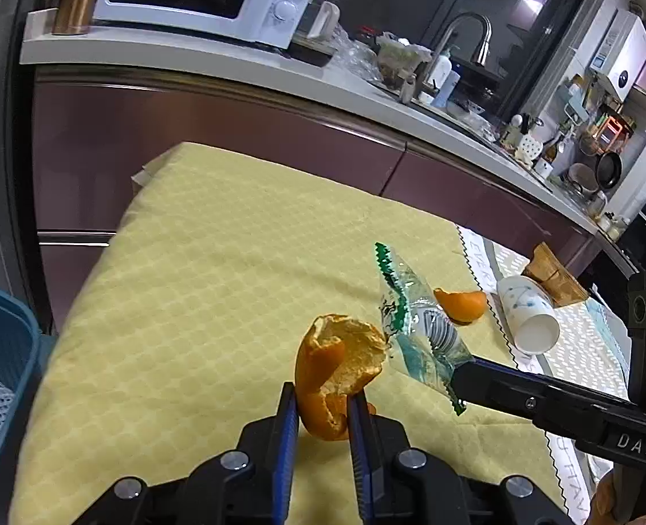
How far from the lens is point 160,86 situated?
0.471 meters

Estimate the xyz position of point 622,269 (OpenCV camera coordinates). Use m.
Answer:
(1.532, -0.021, 1.324)

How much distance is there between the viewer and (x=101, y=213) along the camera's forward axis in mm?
570

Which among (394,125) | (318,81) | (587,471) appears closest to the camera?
(587,471)

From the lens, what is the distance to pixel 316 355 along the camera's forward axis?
9.5 cm

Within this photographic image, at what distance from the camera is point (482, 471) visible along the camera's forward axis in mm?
190

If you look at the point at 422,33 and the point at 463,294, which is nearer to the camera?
the point at 463,294

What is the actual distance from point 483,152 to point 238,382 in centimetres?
85.9

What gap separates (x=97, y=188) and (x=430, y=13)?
1360 mm

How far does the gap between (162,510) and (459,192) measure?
3.094ft

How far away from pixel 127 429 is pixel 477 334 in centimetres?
30.2

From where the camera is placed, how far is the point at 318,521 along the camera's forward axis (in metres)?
0.134

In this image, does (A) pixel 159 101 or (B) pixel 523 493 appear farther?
(A) pixel 159 101

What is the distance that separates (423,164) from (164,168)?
2.021 feet

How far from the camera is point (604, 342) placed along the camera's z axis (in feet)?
1.577

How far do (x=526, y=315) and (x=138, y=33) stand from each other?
28.97 inches

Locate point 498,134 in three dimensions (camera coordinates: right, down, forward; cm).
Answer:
(91.4, -69.8, 161.4)

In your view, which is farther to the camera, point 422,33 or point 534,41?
point 534,41

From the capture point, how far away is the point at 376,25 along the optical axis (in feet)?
3.671

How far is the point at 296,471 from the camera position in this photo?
0.151m

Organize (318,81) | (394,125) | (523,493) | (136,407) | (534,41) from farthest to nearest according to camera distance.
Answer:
(534,41) → (394,125) → (318,81) → (136,407) → (523,493)

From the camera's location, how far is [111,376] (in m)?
0.146

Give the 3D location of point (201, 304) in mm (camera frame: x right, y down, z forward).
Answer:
(-74, 25, 207)
